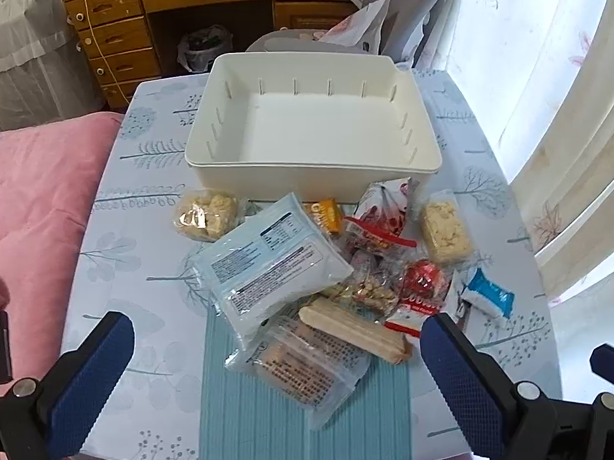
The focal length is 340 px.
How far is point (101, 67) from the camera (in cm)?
128.9
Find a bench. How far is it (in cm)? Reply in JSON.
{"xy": [488, 153], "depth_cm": 50.1}
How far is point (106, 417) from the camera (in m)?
0.324
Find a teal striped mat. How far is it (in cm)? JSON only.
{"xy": [300, 429], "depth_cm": 31.7}
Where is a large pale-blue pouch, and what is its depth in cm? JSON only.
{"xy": [271, 263], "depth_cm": 37.4}
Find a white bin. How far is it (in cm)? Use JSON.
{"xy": [421, 170], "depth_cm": 37.7}
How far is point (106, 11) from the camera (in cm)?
106.3
